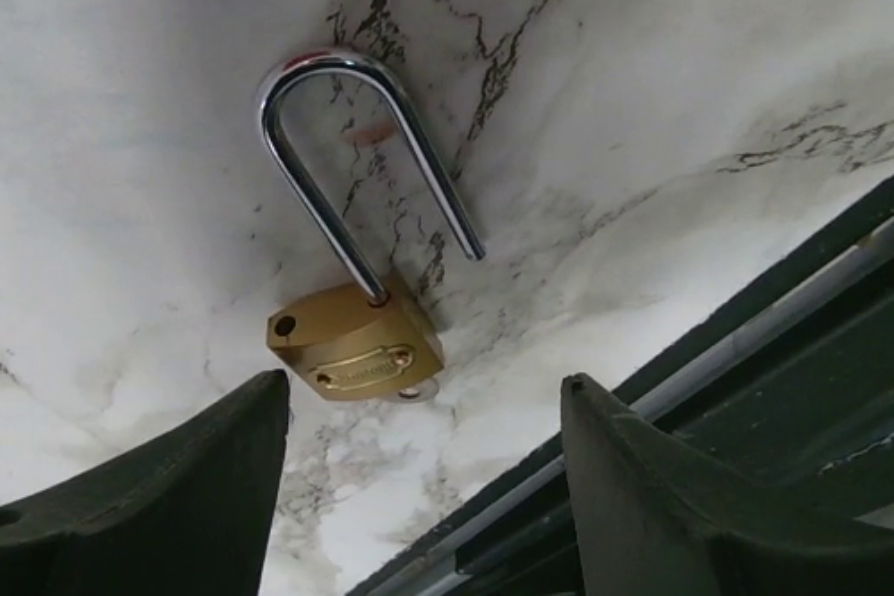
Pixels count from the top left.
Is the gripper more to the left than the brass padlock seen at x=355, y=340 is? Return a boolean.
false
